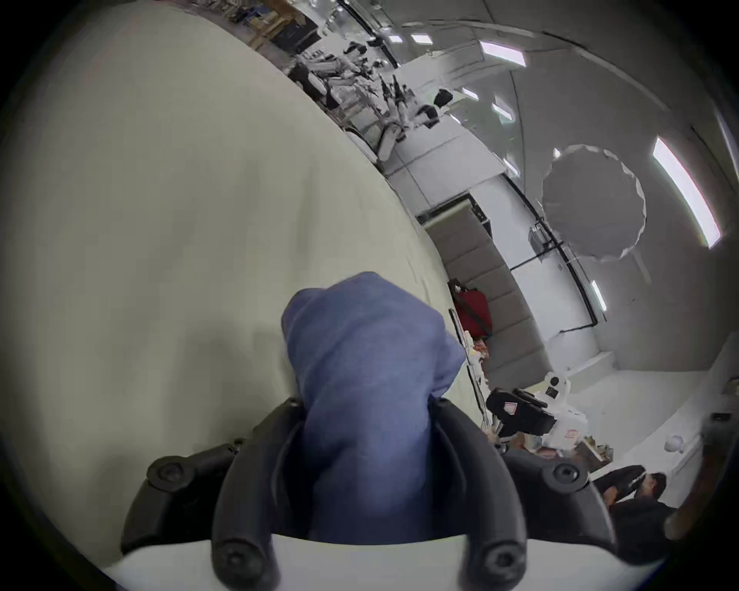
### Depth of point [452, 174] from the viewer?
261.0 centimeters.

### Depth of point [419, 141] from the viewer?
303.3 centimeters.

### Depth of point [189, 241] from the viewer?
9.6 centimeters.

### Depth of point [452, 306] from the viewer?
93.1 centimeters.

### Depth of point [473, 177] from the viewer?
244.8 centimeters.

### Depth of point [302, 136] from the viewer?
32.1 centimeters.

